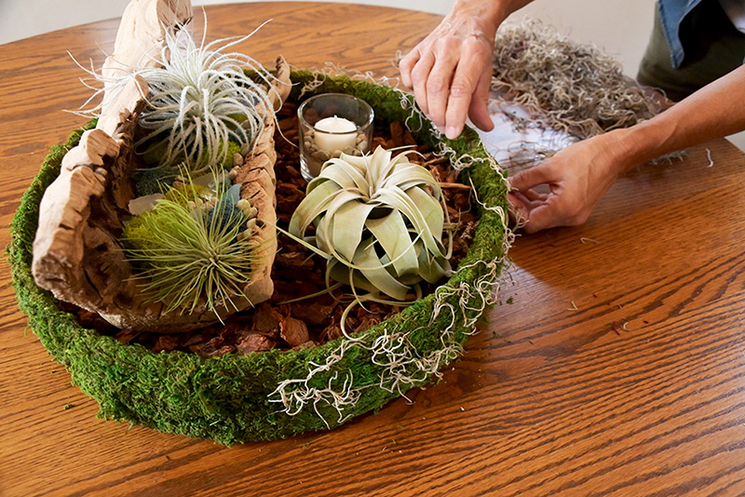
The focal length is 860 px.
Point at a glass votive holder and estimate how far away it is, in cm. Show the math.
Location: (332, 129)
Endpoints: (300, 160), (364, 100)
Apparent size = √((364 - 300)² + (160 - 100)²) = 88 px
Physical size ≈ 8.8 cm
Distance from the camera = focal length · physical size / apparent size = 860 · 8.8 / 88 = 86.0 cm
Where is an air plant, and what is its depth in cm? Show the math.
Location: (196, 100)
Endpoints: (84, 104), (268, 97)
Apparent size = √((268 - 84)² + (104 - 97)²) = 184 px
Physical size ≈ 16.8 cm
Distance from the camera = focal length · physical size / apparent size = 860 · 16.8 / 184 = 78.5 cm
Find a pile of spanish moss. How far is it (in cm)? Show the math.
Location: (566, 84)
Endpoints: (495, 52), (648, 117)
Apparent size = √((648 - 495)² + (117 - 52)²) = 166 px
Physical size ≈ 21.3 cm
Distance from the camera = focal length · physical size / apparent size = 860 · 21.3 / 166 = 110.3 cm
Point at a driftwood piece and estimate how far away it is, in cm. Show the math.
Location: (264, 189)
Endpoints: (256, 302), (280, 57)
Apparent size = √((280 - 256)² + (302 - 57)²) = 246 px
Physical size ≈ 22.0 cm
Distance from the camera = focal length · physical size / apparent size = 860 · 22.0 / 246 = 76.9 cm
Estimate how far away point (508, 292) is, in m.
0.834
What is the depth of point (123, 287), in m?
0.678
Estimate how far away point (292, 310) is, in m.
0.750
